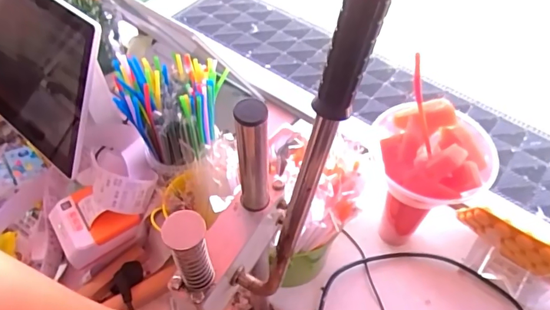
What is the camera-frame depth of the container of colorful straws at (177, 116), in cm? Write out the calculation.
Edge pixels: (114, 72), (229, 72)
Actual span across the line of sight: about 17.3 cm
Span in pixels = 229 - 114 = 115 px
Focal length: about 450 px
Depth = focal length * actual span / span in pixels = 450 * 17.3 / 115 = 67.7 cm
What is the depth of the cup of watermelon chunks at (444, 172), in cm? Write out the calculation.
Edge pixels: (405, 102), (405, 242)
Actual span across the line of sight: about 20.4 cm
Span in pixels = 242 - 102 = 140 px
Depth = focal length * actual span / span in pixels = 450 * 20.4 / 140 = 65.6 cm
